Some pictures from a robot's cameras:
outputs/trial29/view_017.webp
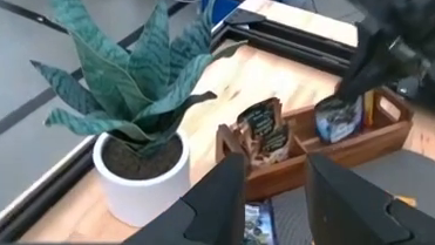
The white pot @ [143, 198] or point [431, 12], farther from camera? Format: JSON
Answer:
{"value": "white pot @ [143, 198]"}
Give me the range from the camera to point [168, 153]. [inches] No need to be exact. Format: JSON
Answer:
{"value_in": 16}
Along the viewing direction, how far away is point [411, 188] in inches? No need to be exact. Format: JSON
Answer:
{"value_in": 18}
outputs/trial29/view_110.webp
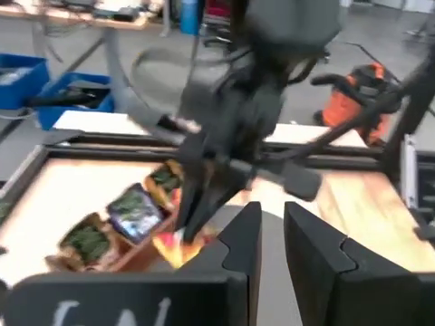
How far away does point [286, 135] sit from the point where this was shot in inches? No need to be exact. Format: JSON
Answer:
{"value_in": 29}
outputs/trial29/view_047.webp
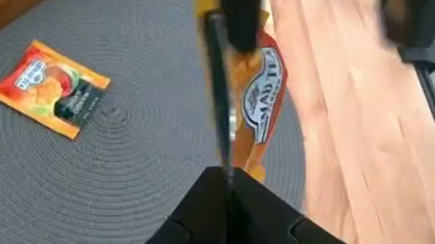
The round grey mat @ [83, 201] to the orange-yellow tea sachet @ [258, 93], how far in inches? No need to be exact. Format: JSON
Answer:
{"value_in": 9}
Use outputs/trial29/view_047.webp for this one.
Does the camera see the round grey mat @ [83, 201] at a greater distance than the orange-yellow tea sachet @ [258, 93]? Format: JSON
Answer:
{"value": true}
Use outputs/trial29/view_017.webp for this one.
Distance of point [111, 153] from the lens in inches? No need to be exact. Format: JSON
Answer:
{"value_in": 15}
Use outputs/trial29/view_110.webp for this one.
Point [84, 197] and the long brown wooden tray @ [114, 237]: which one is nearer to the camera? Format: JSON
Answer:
{"value": "long brown wooden tray @ [114, 237]"}
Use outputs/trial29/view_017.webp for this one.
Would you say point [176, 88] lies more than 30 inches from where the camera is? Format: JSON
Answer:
{"value": false}
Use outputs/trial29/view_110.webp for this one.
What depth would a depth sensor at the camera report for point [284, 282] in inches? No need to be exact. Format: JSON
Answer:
{"value_in": 17}
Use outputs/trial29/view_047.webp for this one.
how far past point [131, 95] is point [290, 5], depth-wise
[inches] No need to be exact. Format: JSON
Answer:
{"value_in": 5}
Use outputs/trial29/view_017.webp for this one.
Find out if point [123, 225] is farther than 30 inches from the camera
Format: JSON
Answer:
{"value": false}
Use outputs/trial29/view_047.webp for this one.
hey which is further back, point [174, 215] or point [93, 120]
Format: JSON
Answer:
{"value": "point [93, 120]"}
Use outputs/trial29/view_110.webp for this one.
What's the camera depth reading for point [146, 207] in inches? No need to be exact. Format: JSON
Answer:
{"value_in": 17}
